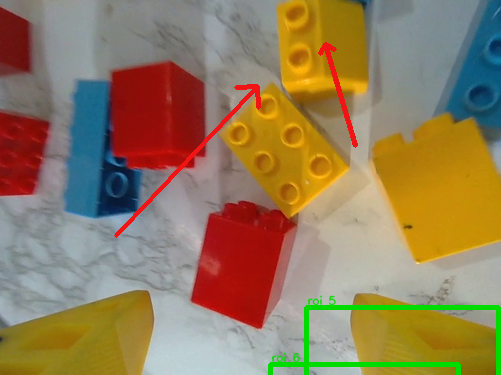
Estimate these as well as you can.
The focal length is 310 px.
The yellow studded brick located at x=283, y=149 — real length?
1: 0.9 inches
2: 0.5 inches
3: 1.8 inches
3: 1.8 inches
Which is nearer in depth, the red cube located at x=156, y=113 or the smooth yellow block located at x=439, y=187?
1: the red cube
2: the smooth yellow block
2: the smooth yellow block
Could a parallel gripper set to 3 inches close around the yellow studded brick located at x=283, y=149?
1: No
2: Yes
2: Yes
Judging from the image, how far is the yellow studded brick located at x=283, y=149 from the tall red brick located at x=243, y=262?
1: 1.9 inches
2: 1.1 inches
1: 1.9 inches
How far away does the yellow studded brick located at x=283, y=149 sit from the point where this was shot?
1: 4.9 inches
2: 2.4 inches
1: 4.9 inches
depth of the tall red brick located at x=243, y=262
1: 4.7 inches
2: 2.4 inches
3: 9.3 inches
1: 4.7 inches
